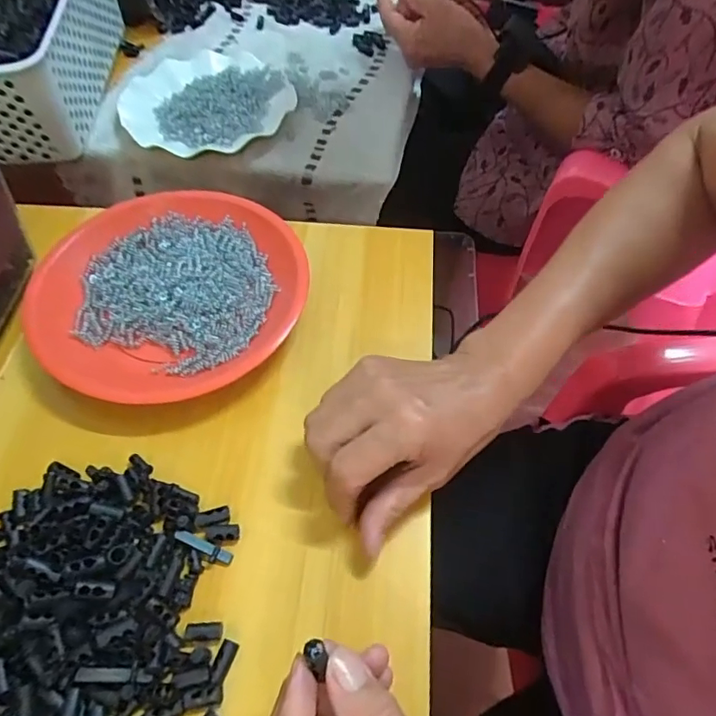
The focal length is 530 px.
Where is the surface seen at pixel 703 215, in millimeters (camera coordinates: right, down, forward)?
(206, -85, 318)

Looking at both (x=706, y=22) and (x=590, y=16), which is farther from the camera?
(x=590, y=16)

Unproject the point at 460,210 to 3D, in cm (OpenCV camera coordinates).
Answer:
(12.7, -18.4, 66.6)

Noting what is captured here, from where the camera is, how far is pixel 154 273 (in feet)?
1.334

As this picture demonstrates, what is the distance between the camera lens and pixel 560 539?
1.266 ft

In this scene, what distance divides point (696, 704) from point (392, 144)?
0.531m

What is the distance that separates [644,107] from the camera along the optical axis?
48.0 centimetres

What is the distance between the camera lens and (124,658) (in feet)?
0.865

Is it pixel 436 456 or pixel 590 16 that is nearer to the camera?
pixel 436 456

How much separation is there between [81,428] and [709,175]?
1.387ft

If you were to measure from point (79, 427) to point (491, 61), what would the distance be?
534 millimetres

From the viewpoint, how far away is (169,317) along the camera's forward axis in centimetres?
38.6

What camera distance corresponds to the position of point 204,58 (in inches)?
25.14

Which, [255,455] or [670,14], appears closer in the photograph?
[255,455]

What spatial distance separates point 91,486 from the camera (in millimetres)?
317

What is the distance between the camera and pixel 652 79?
18.13 inches

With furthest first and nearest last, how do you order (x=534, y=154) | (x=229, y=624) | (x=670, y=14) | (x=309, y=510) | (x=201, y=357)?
(x=534, y=154) → (x=670, y=14) → (x=201, y=357) → (x=309, y=510) → (x=229, y=624)

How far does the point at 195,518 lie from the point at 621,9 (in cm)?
56.2

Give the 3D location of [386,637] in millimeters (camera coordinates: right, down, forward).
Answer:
(15, 149, 284)

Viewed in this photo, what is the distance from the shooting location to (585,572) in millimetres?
339

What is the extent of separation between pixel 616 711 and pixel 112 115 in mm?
680

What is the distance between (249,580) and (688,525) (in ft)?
0.734

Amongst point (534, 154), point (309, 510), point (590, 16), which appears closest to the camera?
point (309, 510)
